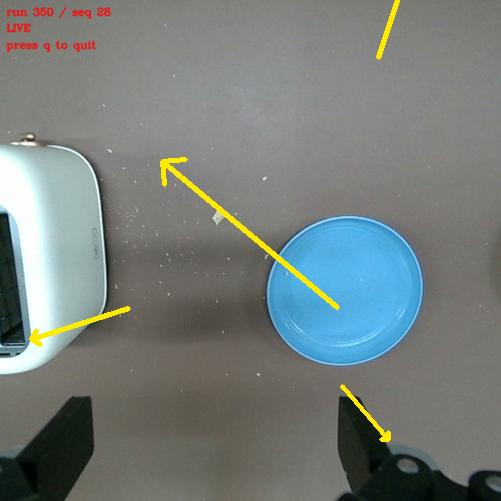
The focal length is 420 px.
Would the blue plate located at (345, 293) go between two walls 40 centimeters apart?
yep
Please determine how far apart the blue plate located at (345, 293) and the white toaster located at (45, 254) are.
36.3 centimeters
